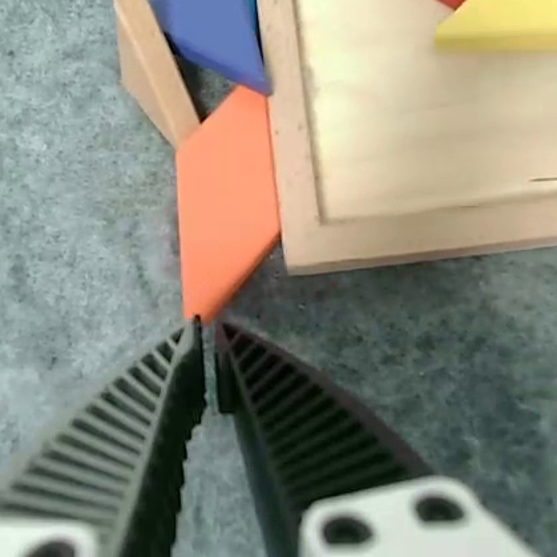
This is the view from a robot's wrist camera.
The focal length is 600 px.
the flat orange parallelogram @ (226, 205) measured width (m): 0.023
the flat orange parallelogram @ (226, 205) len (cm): 4.7
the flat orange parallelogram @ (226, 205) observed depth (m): 0.139
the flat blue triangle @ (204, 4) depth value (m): 0.150
